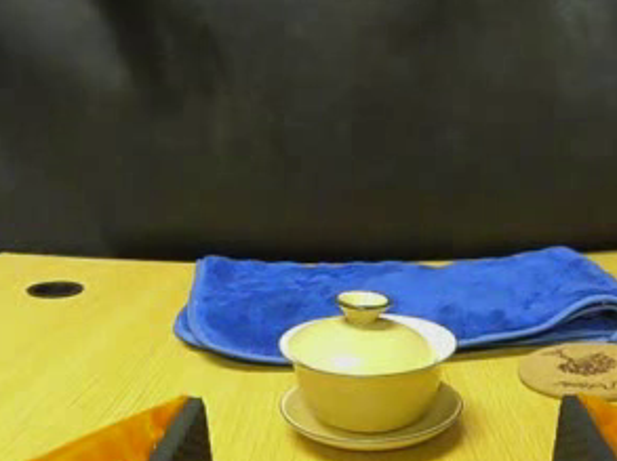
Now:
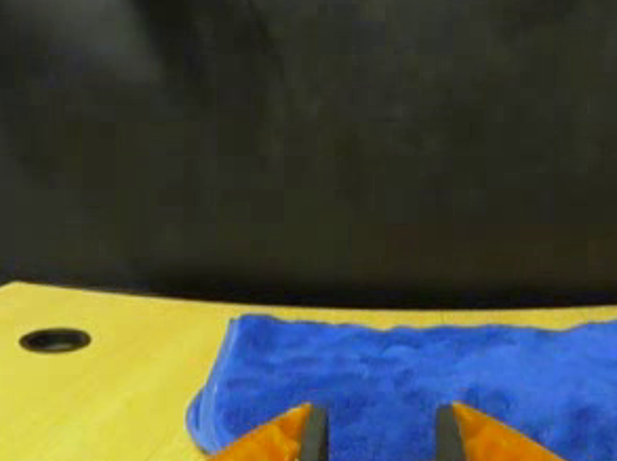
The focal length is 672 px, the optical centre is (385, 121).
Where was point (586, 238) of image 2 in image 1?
[462, 204]
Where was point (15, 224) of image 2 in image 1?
[5, 204]
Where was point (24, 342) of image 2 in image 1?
[29, 291]
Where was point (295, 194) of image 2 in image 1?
[238, 173]
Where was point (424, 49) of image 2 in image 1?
[336, 60]
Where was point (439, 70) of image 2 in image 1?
[347, 76]
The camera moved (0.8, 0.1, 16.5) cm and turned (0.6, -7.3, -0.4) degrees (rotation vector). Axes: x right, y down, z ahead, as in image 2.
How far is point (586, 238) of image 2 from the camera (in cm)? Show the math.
In image 1: (462, 204)
Lens distortion: too large to triangulate
Estimated depth ≈ 51.7 cm
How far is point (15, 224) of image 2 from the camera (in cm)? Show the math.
In image 1: (5, 204)
Lens distortion: too large to triangulate
Estimated depth ≈ 57.7 cm
